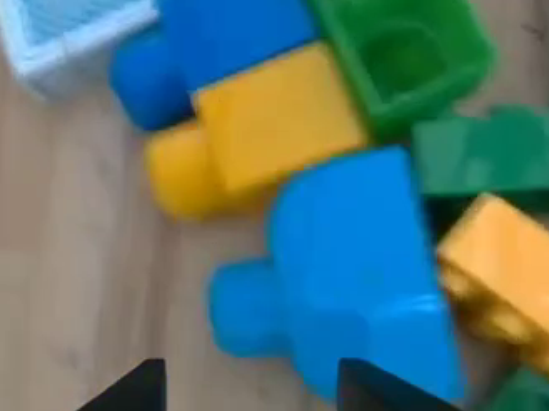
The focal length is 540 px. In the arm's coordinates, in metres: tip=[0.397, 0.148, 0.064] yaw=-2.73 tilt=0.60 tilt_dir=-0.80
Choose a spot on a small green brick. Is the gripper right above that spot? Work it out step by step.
Small green brick: pixel (533, 410)
Where the gripper would land: (278, 384)
Error right in the image ≈ 0.064 m
Error up in the image ≈ -0.007 m
Image right, in the arm's axes = (cos(yaw), sin(yaw)) = (cos(-2.73), sin(-2.73)) = (-0.916, -0.400)
Image up, in the arm's axes = (-sin(yaw), cos(yaw)) = (0.400, -0.916)
Move = error right * image right + error up * image up = 0.064 * (-0.916, -0.400) + (-0.007) * (0.400, -0.916) = (-0.061, -0.019) m
Goal = tip + move = (0.397, 0.148) + (-0.061, -0.019) = (0.336, 0.129) m
Distance to move = sqrt((-0.061)^2 + (-0.019)^2) = 0.064 m
Lined up (within 0.02 m)? 0.064 >= 0.02, so no
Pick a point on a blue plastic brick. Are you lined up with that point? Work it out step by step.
Blue plastic brick: pixel (332, 301)
Where the gripper would land: (278, 384)
Error right in the image ≈ 0.017 m
Error up in the image ≈ 0.020 m
Image right, in the arm's axes = (cos(yaw), sin(yaw)) = (cos(-2.73), sin(-2.73)) = (-0.916, -0.400)
Image up, in the arm's axes = (-sin(yaw), cos(yaw)) = (0.400, -0.916)
Move = error right * image right + error up * image up = 0.017 * (-0.916, -0.400) + 0.020 * (0.400, -0.916) = (-0.008, -0.025) m
Goal = tip + move = (0.397, 0.148) + (-0.008, -0.025) = (0.389, 0.123) m
Distance to move = sqrt((-0.008)^2 + (-0.025)^2) = 0.026 m
Lined up (within 0.02 m)? 0.026 >= 0.02, so no
